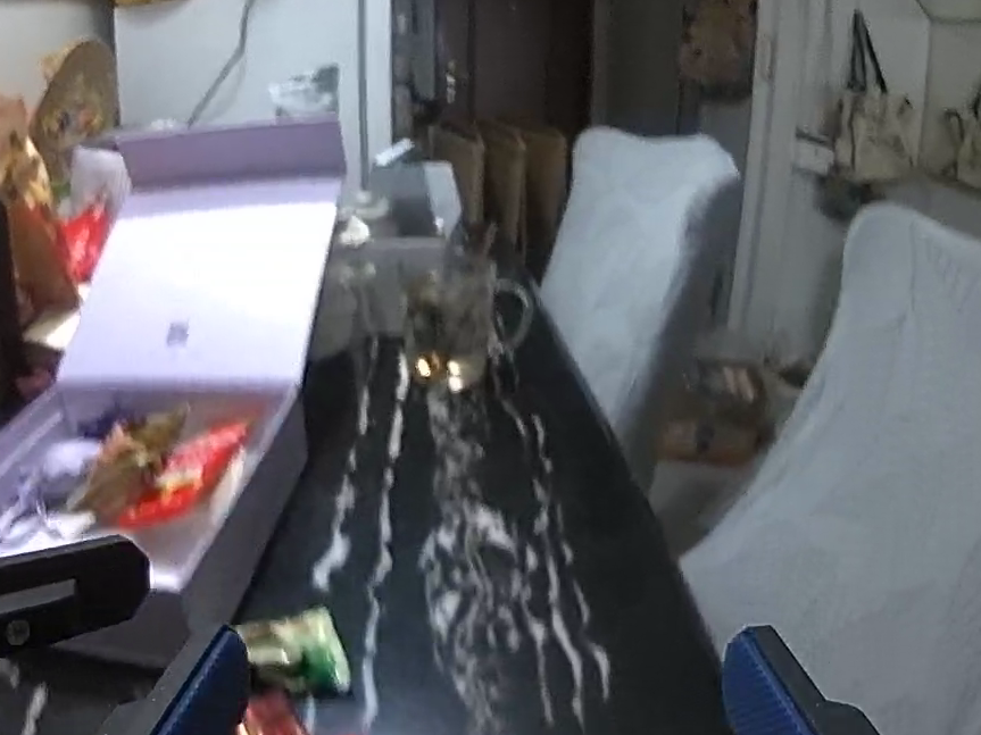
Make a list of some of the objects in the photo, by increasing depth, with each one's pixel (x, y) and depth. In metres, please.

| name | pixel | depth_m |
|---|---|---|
| green snack packet | [301, 653] | 0.322 |
| red snack packet | [194, 468] | 0.428 |
| glass mug | [451, 332] | 0.593 |
| red snack packet | [83, 235] | 0.655 |
| fabric covered chair | [646, 230] | 0.828 |
| handbag | [872, 136] | 1.736 |

